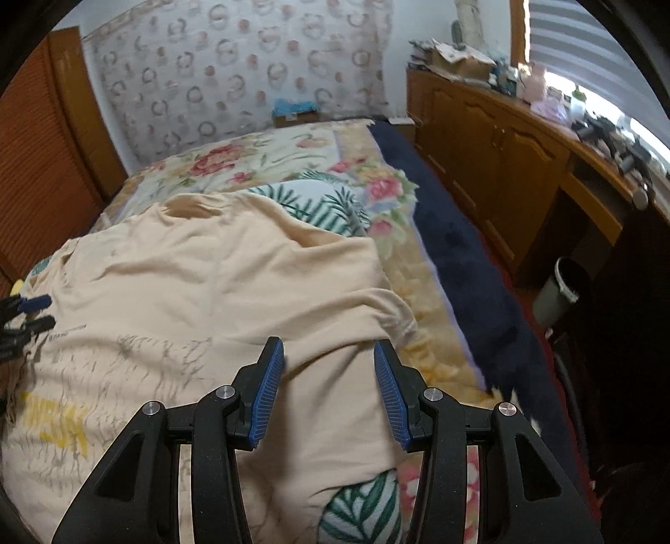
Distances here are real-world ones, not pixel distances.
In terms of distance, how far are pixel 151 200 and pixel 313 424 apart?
112.9 cm

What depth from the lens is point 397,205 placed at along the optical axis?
2.074 ft

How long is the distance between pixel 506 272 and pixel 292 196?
3.821ft

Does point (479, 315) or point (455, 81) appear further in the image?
point (455, 81)

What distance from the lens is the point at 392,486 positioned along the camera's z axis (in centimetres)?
9.0

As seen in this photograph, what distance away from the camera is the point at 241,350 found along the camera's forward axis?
0.456ft

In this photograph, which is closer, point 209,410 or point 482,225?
point 209,410

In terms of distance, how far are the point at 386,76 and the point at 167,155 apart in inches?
72.49

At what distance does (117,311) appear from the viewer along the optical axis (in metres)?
0.166

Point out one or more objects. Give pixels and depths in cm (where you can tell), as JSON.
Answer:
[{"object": "dark blue blanket", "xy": [457, 251], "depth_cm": 51.0}, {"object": "grey bin", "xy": [557, 289]}]

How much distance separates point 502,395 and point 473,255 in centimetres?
30.5

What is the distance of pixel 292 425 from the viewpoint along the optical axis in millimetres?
111

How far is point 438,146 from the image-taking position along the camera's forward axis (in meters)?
1.420

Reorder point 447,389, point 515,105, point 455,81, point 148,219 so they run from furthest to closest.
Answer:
point 455,81 > point 515,105 > point 447,389 > point 148,219

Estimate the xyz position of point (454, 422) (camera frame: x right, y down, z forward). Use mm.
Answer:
(38, 44, 62)

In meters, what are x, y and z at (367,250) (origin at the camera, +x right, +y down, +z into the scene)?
(0.026, -0.018, 0.169)

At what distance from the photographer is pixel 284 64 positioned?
4.350 feet

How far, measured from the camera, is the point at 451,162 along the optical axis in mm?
1314
